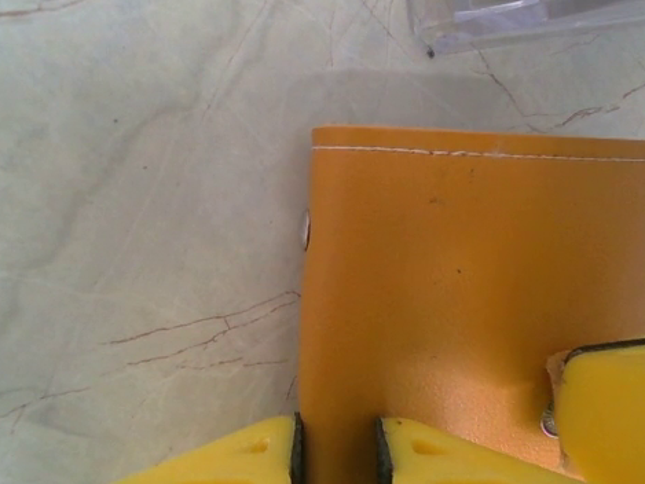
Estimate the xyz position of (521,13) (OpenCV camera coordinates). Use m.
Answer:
(0.038, -0.043, 0.100)

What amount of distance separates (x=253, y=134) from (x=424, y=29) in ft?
0.117

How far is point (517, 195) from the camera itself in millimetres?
86

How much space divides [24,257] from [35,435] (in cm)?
2.8

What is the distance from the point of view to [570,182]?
90 mm

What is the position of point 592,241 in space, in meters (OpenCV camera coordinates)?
(0.048, 0.000, 0.094)

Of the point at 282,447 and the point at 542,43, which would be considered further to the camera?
the point at 542,43

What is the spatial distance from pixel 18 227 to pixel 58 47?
2.5 cm

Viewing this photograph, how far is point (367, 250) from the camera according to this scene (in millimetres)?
82

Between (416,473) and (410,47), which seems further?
(410,47)

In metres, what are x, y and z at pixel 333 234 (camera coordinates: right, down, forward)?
(0.002, -0.001, 0.081)

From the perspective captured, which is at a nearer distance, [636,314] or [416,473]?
[416,473]

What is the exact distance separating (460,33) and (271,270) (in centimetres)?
5.4

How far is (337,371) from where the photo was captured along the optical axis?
0.277 ft

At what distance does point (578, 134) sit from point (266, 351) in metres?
0.078

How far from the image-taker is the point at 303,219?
0.092 meters

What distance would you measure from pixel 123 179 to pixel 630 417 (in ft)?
0.260

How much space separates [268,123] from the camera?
87 mm

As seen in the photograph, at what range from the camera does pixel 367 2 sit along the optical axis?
0.089m

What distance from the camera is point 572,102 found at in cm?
10.9

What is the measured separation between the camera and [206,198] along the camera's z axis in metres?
0.085
